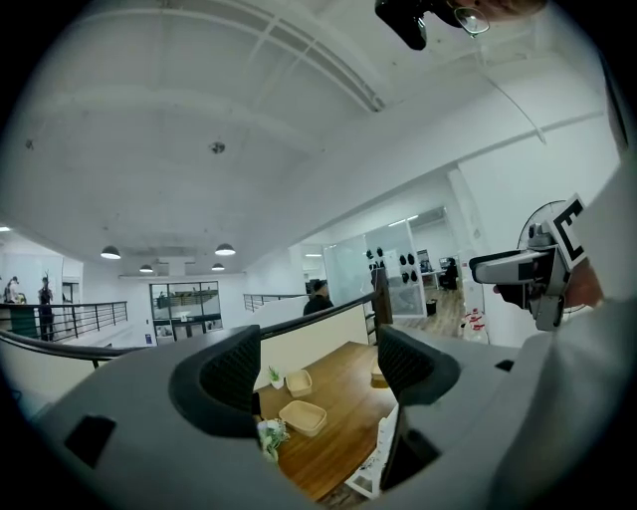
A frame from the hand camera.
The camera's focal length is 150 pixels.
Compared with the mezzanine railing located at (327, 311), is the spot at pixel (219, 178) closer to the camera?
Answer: no
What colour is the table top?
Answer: The table top is brown.
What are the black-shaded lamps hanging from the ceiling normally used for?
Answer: They are used to light the room.
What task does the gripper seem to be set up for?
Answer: Handling containers on a table
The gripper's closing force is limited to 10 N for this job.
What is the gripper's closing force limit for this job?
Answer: 10 N
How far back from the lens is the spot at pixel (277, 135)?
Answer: 2.00 metres
